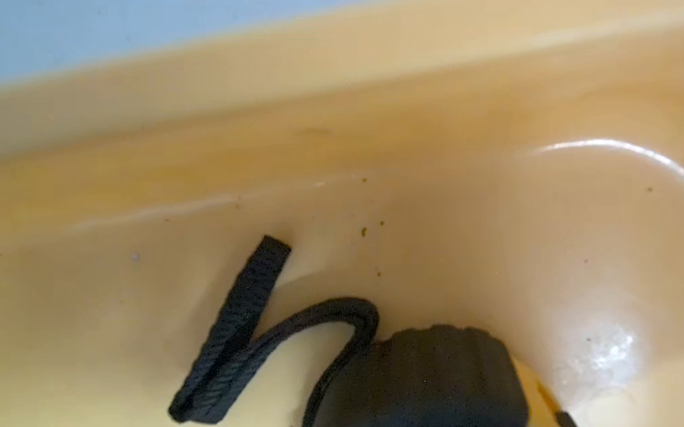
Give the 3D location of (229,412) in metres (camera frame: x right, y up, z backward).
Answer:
(-0.030, -0.050, -0.121)

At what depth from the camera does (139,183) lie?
114mm

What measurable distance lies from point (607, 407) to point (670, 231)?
1.70 inches

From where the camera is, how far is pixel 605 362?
10.1 cm

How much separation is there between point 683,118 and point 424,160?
2.07 inches

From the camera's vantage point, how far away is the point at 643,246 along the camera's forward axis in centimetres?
9.5

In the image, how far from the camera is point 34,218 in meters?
0.120

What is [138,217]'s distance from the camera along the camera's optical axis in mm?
114

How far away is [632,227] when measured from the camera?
0.095 meters

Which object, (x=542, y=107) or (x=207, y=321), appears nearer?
(x=542, y=107)

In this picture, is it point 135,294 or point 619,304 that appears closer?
point 619,304

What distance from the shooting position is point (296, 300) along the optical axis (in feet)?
0.366

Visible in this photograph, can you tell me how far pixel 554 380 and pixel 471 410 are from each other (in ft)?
0.133

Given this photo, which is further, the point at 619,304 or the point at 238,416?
the point at 238,416

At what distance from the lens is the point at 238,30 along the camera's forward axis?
106mm

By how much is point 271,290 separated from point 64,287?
0.053 metres

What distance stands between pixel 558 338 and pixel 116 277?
10.9cm

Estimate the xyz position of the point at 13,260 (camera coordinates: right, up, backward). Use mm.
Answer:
(-80, -12, -122)

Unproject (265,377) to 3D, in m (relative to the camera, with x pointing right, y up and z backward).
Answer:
(-0.019, -0.040, -0.117)

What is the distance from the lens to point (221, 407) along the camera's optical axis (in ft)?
0.382

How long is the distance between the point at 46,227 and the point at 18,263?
1.3cm
